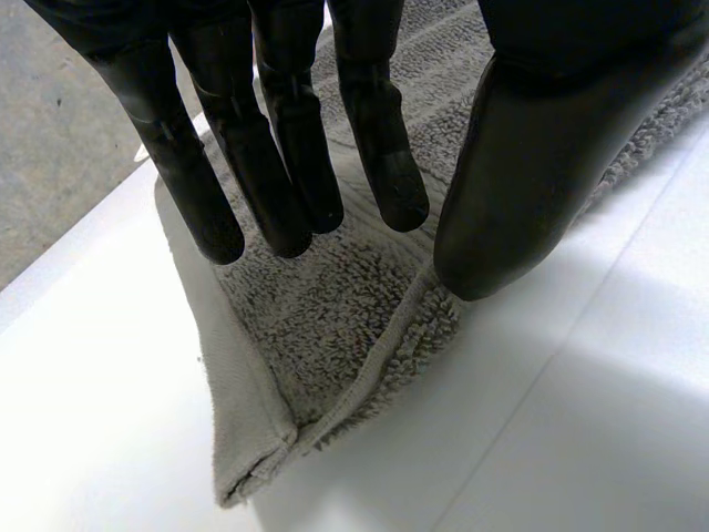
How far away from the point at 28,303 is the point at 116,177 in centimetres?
18.2

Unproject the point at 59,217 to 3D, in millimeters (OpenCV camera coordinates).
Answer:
(-338, -59, 492)

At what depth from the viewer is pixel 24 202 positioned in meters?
0.47

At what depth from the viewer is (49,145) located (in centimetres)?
47.0

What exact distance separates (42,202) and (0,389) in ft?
0.86

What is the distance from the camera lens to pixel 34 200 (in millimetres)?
475

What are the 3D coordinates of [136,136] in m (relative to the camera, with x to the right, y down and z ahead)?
(-0.262, -0.159, 0.517)

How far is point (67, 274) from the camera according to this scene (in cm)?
40.5

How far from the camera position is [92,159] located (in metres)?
0.50

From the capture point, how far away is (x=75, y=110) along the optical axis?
47.6cm

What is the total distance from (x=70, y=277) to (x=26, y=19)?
27.1 centimetres

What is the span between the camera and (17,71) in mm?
439

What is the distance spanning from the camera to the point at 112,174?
1.680 feet

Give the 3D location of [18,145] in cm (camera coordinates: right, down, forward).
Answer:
(-35.6, -13.1, 45.5)

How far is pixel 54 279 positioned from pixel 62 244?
0.257ft

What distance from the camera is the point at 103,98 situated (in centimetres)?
48.7
